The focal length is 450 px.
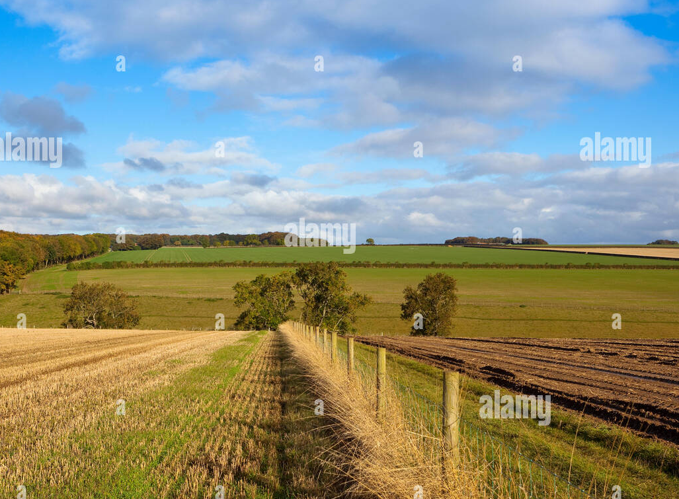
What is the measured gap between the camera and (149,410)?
1030cm

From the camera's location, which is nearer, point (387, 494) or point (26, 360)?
point (387, 494)

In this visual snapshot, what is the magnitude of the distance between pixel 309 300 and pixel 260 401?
62.5m

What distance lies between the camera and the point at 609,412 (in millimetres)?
11776

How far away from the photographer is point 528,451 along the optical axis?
8.52 m

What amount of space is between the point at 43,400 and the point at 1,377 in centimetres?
507

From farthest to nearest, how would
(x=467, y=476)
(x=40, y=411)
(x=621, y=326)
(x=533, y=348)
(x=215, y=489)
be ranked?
(x=621, y=326) → (x=533, y=348) → (x=40, y=411) → (x=215, y=489) → (x=467, y=476)

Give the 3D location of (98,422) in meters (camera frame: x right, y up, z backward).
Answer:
(-5.05, -3.64, -9.02)

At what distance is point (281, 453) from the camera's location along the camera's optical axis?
288 inches

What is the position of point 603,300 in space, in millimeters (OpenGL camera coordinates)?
(45063, -8892, -78230)

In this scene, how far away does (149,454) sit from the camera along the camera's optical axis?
7.09m

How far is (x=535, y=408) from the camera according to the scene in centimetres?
1235

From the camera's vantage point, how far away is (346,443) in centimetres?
716

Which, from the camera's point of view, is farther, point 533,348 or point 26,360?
point 533,348

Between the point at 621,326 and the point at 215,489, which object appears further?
the point at 621,326

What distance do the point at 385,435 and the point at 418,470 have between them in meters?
1.16

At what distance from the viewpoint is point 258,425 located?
29.8 feet

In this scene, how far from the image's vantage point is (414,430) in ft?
21.6

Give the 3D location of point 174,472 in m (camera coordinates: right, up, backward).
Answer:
(-2.41, -3.28, -6.32)

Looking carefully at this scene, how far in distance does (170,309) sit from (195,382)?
68562 millimetres

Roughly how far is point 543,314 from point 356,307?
27246 millimetres

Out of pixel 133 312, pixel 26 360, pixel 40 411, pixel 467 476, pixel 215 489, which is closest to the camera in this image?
pixel 467 476

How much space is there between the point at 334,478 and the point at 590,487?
3.81 meters
